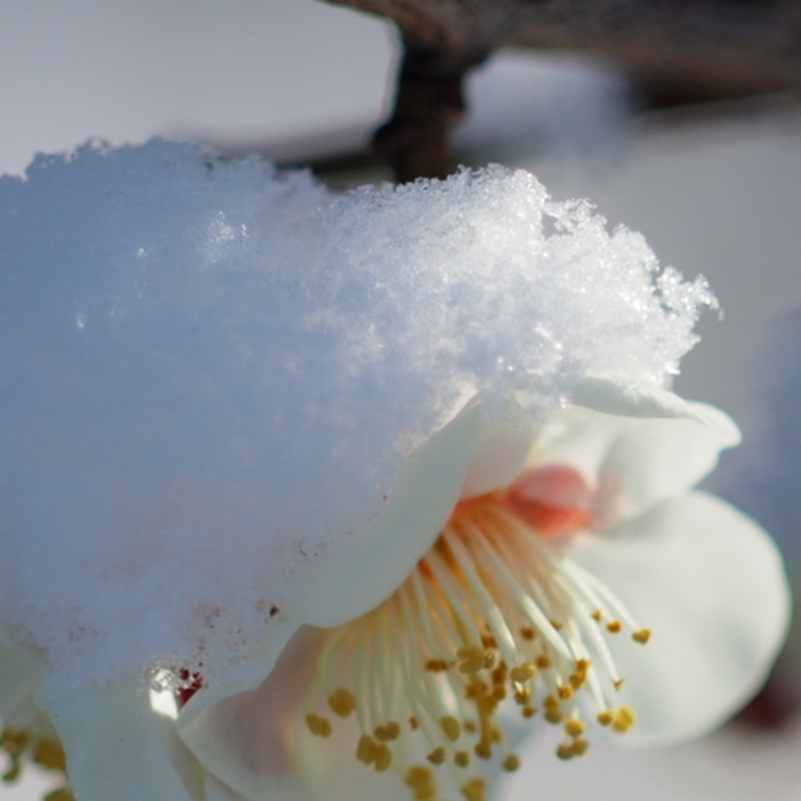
direct distance the flower center at 479,650–the white petal at 326,774 (metres) ... 0.007
range to the flower center at 479,650 (metres) ... 0.054
range to the white petal at 326,774 (metres) ... 0.055
the flower center at 479,650 width estimate (metres) ... 0.011
